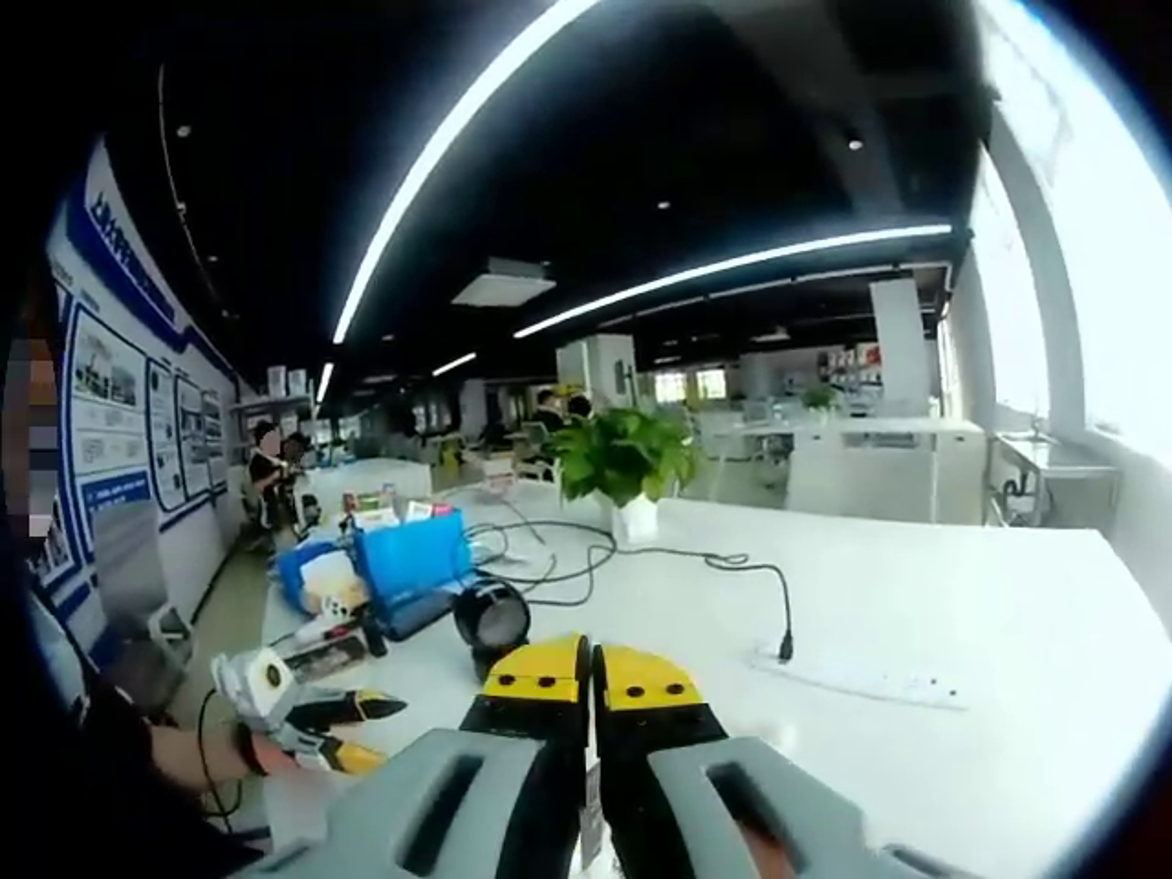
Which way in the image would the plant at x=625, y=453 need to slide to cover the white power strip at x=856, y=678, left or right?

Right

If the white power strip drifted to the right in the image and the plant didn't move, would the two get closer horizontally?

No

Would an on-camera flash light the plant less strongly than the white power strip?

Yes

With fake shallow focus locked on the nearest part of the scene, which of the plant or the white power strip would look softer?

The plant

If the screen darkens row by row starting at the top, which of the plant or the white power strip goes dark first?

The plant

